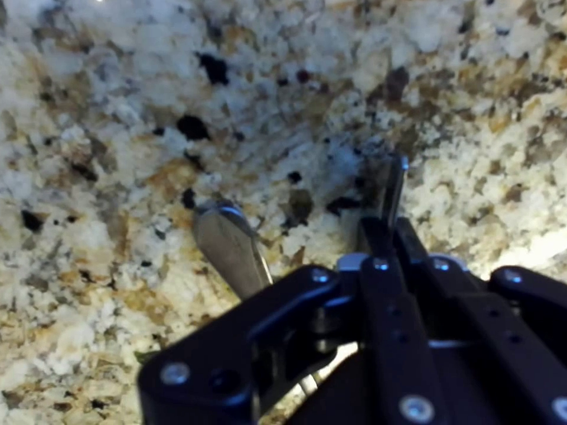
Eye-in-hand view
the held fork at (396, 192) camera distance (inches): 6.2
the free fork at (229, 248) depth from viewpoint (inches): 6.6
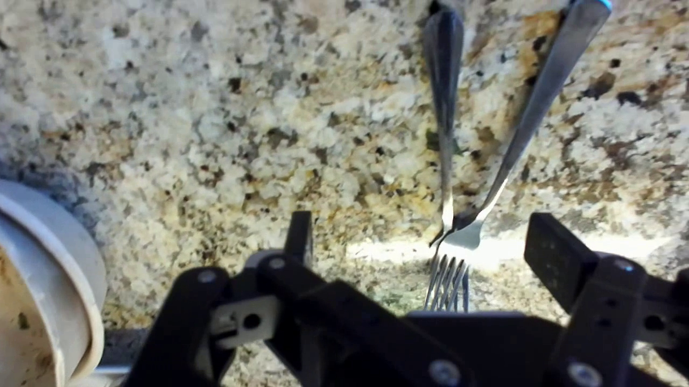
the straighter fork at (444, 76) camera distance (inches): 8.8
the slanted fork at (538, 102) depth from viewpoint (inches): 8.8
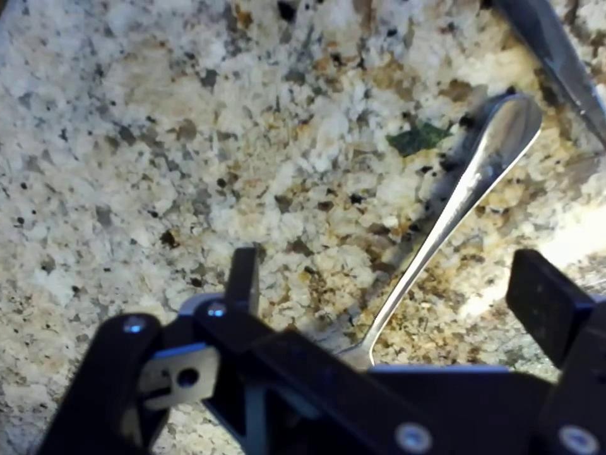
the surface at (254, 166) camera distance (inches): 8.7
the forks at (458, 203) depth from viewpoint (inches): 8.3
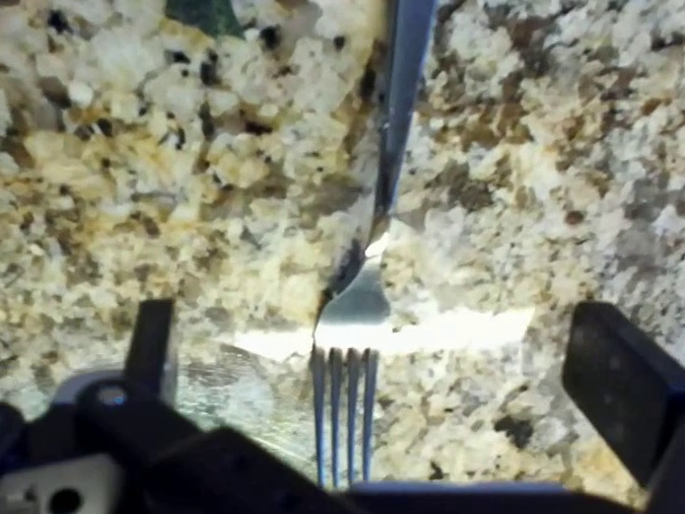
the surface at (140, 234) camera distance (inches): 8.6
the loose fork at (395, 140) depth from viewpoint (inches): 9.0
